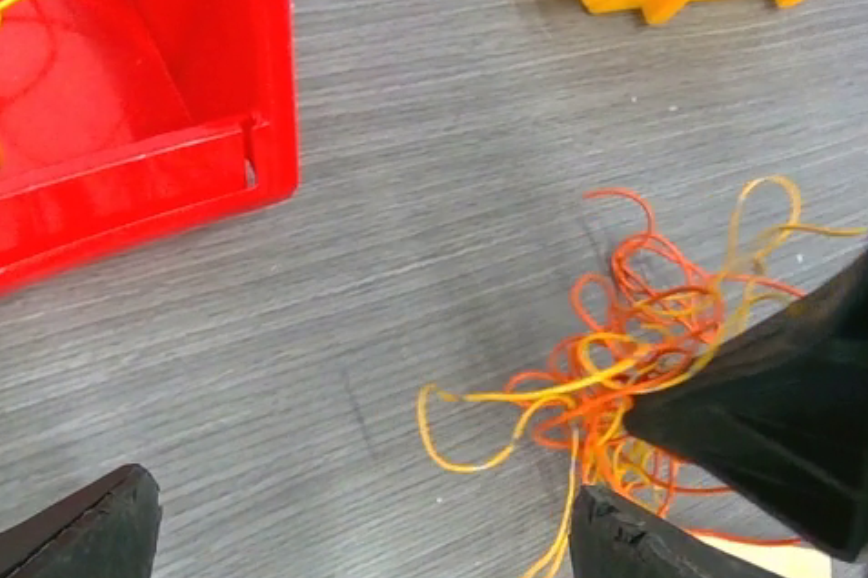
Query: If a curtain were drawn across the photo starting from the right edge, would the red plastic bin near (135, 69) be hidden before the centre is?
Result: No
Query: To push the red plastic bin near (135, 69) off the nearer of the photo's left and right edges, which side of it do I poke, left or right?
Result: Right
